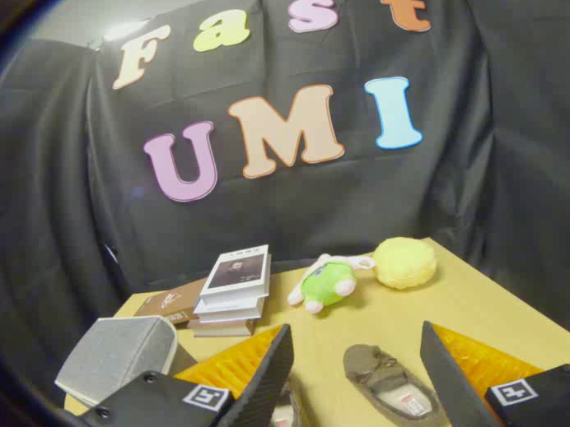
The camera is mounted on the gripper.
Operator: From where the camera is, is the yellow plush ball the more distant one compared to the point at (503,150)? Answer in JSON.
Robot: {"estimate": false}
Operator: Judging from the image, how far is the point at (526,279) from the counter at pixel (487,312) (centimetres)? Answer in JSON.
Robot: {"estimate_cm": 55.9}
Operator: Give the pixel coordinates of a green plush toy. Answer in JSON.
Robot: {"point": [326, 285]}
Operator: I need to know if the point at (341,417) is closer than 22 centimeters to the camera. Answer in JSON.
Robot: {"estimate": false}
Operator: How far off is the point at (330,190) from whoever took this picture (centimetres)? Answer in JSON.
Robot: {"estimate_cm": 99.9}
